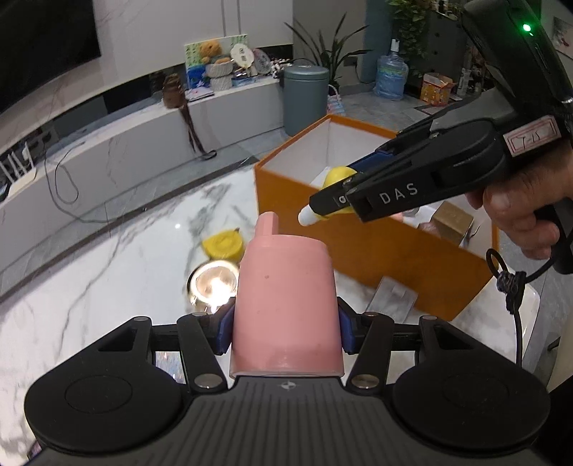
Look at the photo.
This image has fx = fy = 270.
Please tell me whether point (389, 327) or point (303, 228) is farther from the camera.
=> point (303, 228)
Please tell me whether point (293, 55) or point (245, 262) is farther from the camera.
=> point (293, 55)
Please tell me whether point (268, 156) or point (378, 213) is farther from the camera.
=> point (268, 156)
